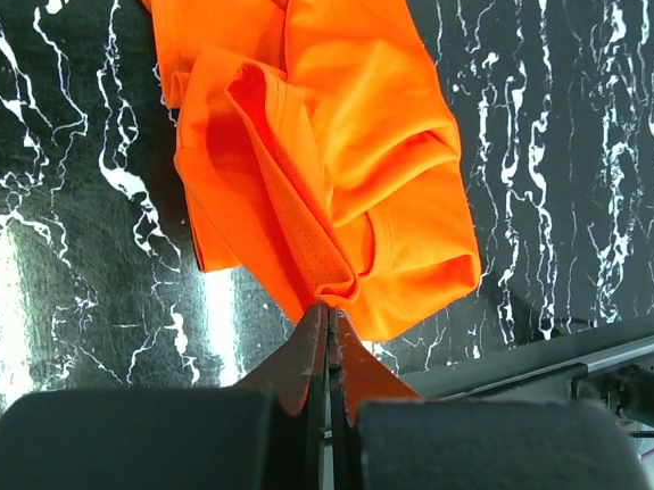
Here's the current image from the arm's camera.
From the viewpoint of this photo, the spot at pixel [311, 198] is 15.7 centimetres away.
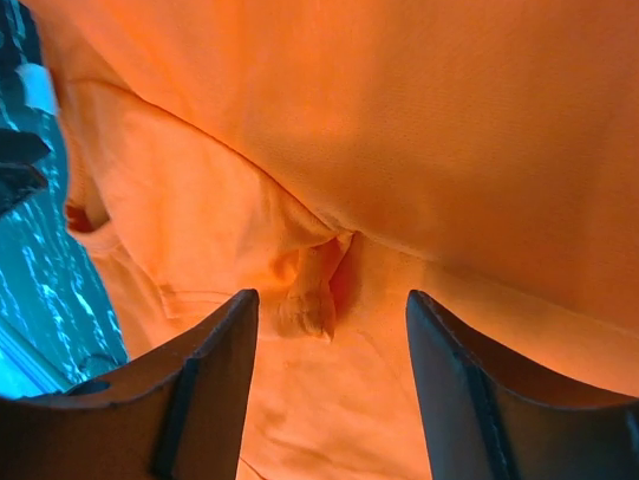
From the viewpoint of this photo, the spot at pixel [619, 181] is 11.0 centimetres away.
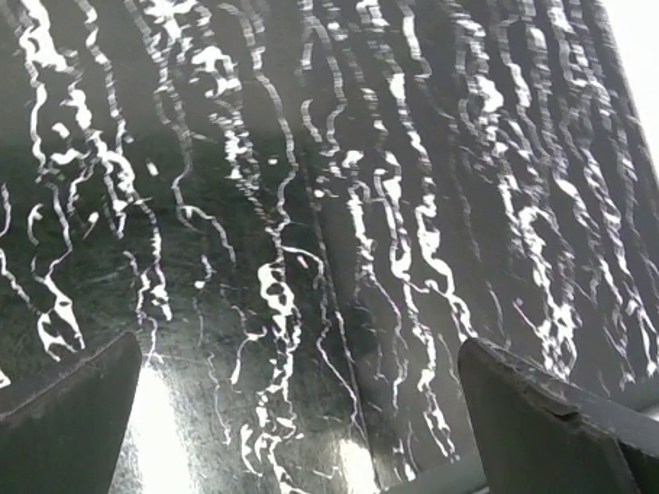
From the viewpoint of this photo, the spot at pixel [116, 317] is 39.1 centimetres away.
